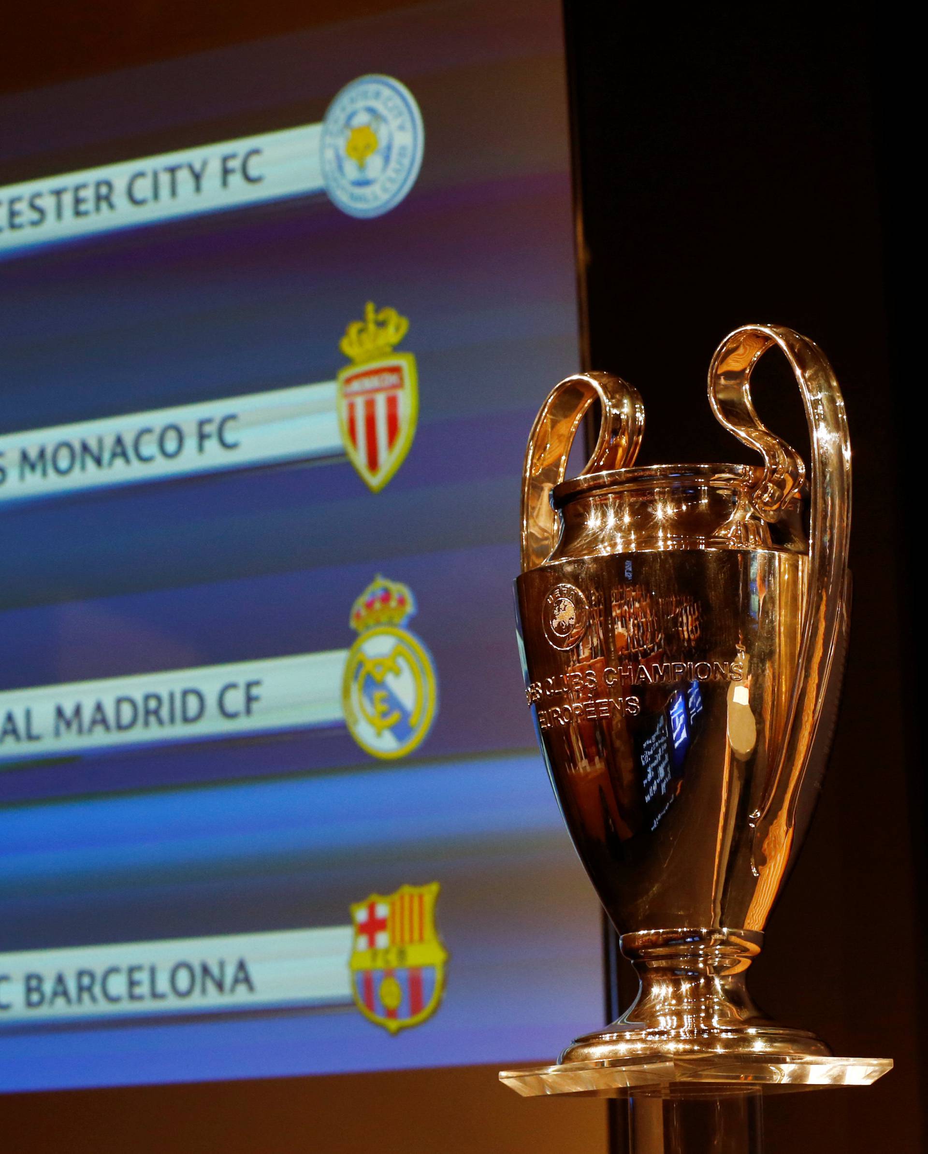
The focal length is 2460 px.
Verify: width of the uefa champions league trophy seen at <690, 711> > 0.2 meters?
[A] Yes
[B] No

A

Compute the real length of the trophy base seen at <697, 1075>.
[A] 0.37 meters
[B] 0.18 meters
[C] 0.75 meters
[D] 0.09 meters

A

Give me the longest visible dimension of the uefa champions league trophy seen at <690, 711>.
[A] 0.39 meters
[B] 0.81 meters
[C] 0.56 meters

B

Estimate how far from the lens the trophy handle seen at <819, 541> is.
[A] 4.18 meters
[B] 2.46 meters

B

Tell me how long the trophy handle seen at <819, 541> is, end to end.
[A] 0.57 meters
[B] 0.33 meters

A

